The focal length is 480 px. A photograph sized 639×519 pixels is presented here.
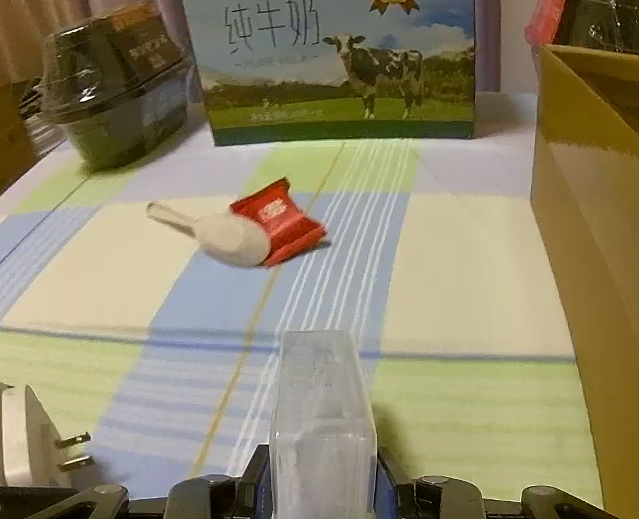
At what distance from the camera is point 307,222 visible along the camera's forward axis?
33.8 centimetres

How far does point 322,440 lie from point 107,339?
23.4cm

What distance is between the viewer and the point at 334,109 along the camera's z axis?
18.82 inches

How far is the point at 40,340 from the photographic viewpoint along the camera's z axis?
0.305m

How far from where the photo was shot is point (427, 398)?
0.230 m

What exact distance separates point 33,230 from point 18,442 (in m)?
0.352

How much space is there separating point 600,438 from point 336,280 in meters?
0.185

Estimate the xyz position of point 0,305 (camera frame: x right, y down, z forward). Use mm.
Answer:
(-266, 28, 348)

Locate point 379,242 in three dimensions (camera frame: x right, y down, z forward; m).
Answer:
(0.041, -0.012, 0.340)

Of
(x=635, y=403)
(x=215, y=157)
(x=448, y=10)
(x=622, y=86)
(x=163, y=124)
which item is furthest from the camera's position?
(x=163, y=124)

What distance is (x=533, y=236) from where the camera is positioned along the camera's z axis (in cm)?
32.9

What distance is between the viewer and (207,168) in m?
0.482

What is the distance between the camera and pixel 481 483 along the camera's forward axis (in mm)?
188

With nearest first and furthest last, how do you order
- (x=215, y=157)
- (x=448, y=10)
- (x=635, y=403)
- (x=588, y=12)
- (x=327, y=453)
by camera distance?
(x=327, y=453)
(x=635, y=403)
(x=588, y=12)
(x=448, y=10)
(x=215, y=157)

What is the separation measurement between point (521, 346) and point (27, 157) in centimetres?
144.2

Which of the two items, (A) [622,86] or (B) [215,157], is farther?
(B) [215,157]

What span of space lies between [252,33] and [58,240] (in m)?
0.267

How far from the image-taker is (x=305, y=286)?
0.312 m

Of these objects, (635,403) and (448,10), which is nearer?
(635,403)

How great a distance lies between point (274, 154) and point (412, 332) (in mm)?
281

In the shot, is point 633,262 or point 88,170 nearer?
point 633,262

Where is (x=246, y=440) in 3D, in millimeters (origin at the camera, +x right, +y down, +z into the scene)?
(-35, 86, 223)

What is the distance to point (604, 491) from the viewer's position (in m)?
0.167
